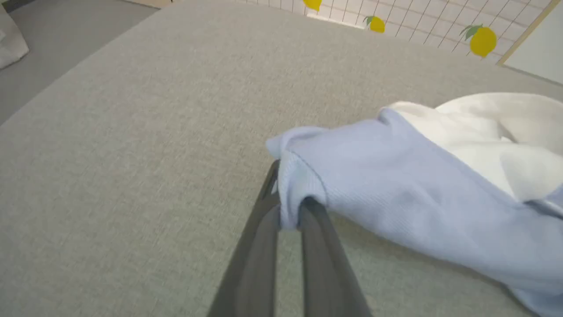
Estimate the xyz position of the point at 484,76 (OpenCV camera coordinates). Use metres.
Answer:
(0.271, -0.097, 0.273)

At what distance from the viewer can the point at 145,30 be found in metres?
0.30

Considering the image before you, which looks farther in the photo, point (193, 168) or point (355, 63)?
point (355, 63)

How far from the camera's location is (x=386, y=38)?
318mm

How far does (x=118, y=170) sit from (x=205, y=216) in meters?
0.09

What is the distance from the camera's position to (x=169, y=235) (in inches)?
5.92

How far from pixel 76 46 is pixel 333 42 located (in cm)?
115.7

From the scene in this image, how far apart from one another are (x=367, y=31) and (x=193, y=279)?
1.256 feet

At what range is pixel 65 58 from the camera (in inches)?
33.17

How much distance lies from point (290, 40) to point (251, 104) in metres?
0.13

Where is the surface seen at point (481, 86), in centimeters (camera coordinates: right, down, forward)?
(24.9, -7.8, 25.6)

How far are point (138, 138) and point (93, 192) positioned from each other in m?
0.06

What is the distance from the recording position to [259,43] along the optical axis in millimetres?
282

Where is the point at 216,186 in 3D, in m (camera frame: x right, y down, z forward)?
(-0.051, 0.028, 0.169)

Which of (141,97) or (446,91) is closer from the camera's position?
(141,97)

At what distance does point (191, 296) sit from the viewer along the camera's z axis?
0.438ft

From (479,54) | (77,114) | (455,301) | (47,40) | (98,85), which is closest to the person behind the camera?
(455,301)

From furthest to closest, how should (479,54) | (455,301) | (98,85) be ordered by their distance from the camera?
1. (479,54)
2. (98,85)
3. (455,301)

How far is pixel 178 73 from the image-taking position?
9.55 inches

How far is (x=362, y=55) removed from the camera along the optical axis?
0.28 meters

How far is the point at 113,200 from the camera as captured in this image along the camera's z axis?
6.40 inches

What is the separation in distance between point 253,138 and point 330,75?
0.12 metres
